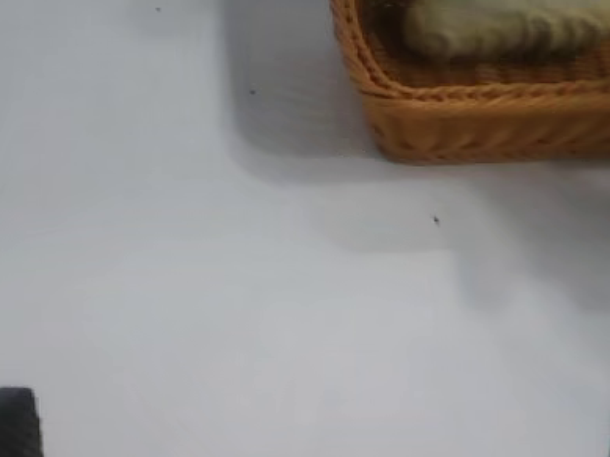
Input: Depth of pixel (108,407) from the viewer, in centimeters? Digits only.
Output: 35
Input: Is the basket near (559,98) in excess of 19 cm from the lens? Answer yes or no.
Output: yes
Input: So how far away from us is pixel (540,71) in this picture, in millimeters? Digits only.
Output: 491
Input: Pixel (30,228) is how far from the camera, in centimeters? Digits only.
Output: 40
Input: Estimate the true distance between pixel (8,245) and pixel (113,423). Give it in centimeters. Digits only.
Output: 11
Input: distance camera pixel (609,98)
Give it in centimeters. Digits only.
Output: 39
